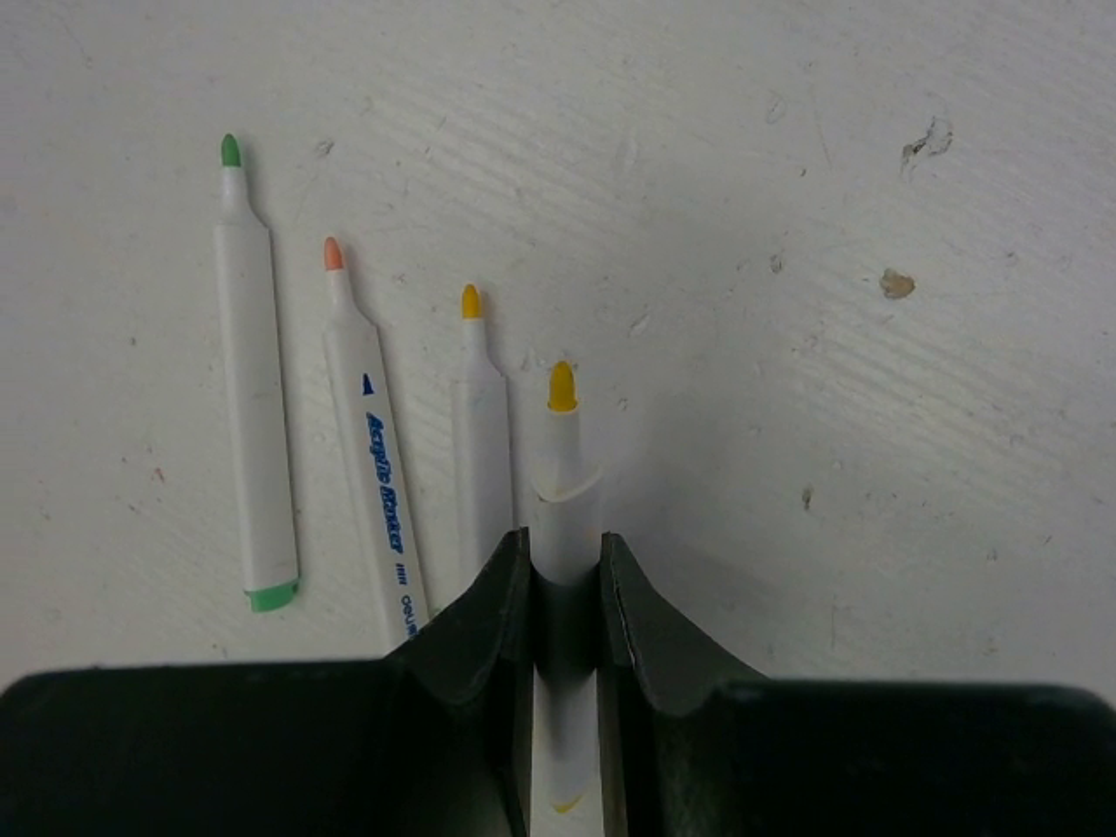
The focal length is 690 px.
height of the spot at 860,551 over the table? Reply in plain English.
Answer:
Relative to the table, the height of the spot at 860,551 is 0.000 m.
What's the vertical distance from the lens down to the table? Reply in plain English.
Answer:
The lens's height over the table is 0.149 m.
